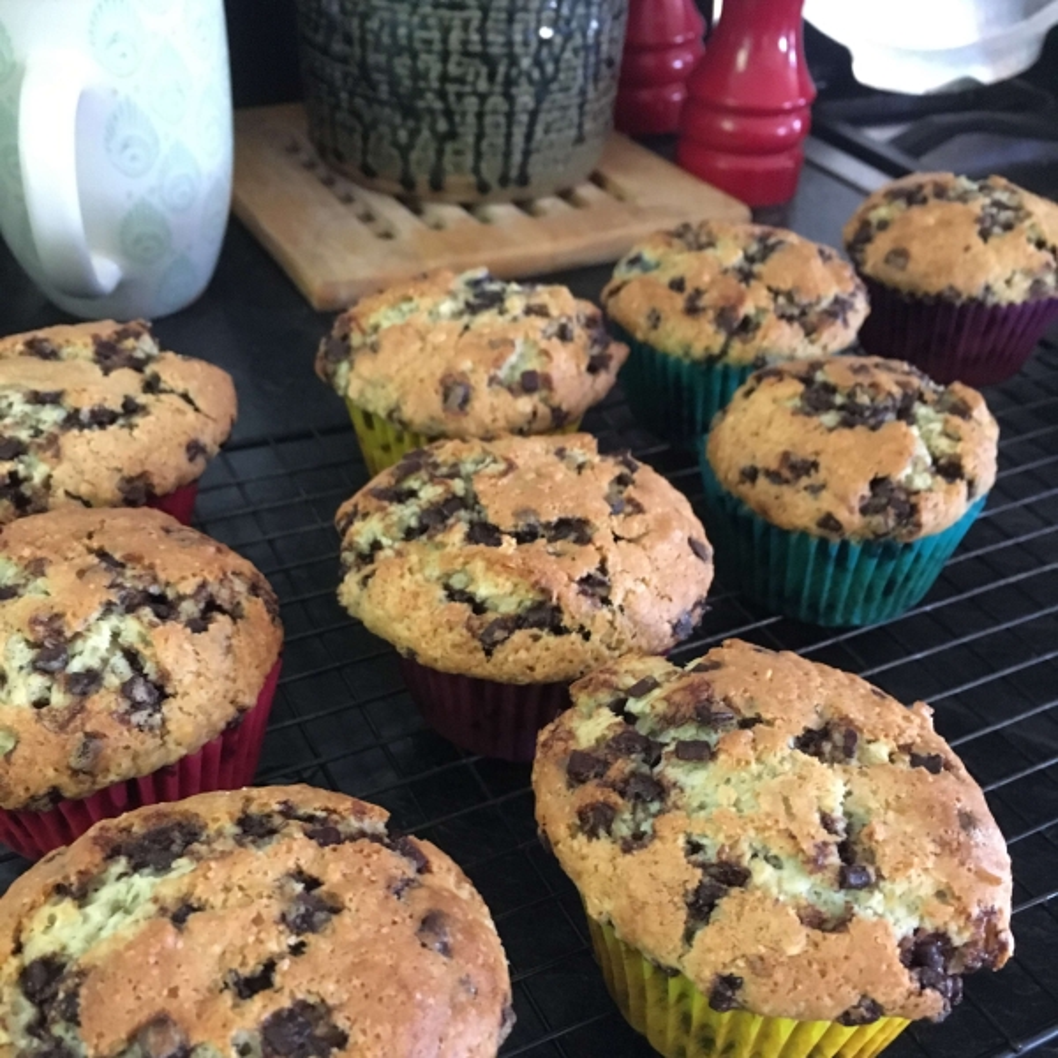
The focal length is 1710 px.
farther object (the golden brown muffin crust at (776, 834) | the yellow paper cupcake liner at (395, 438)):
The yellow paper cupcake liner.
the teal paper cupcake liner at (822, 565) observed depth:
39.1 cm.
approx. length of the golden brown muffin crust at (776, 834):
9.1 cm.
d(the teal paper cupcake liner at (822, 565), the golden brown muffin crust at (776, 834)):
10.2 cm.
